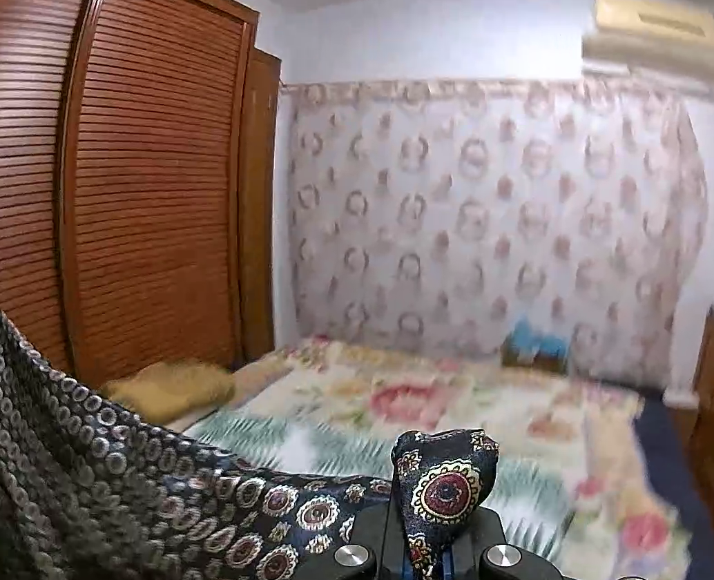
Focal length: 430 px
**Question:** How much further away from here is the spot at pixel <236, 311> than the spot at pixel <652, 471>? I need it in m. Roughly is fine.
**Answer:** 0.8 meters

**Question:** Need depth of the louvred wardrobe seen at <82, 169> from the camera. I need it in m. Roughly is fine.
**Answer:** 0.9 meters

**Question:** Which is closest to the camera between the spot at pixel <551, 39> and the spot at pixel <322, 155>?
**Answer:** The spot at pixel <551, 39>

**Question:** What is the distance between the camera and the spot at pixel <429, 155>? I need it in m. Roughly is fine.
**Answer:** 2.2 meters

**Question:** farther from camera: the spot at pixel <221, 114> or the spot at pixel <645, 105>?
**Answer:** The spot at pixel <645, 105>

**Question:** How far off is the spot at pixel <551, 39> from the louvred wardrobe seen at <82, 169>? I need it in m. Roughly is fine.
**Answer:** 2.1 meters

